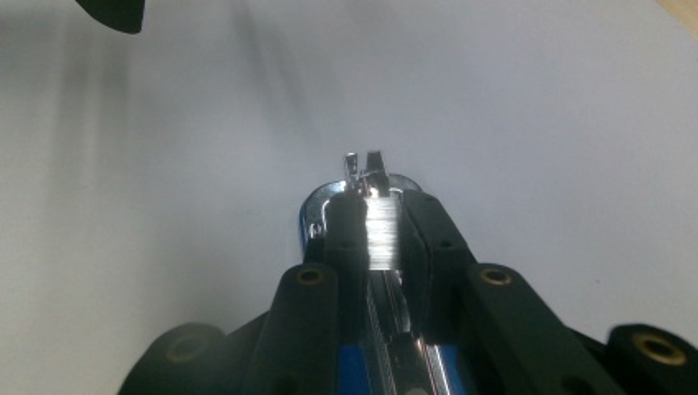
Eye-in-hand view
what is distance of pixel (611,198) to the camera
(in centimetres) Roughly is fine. Roughly 17 centimetres.
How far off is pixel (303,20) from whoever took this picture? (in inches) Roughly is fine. It's about 10 inches away.
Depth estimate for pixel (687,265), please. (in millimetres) Approximately 154 millimetres.
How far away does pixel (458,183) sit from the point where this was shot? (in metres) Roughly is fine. 0.18 metres.
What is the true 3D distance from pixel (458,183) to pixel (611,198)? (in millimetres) Somewhere around 73 millimetres.
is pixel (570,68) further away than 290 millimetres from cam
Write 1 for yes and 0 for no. 0
